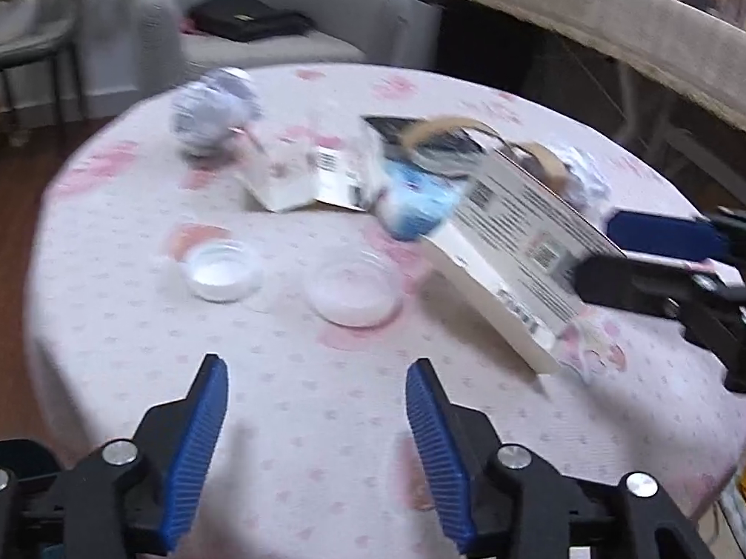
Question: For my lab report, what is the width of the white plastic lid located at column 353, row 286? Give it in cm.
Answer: 4.1

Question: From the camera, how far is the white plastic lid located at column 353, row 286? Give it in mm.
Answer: 199

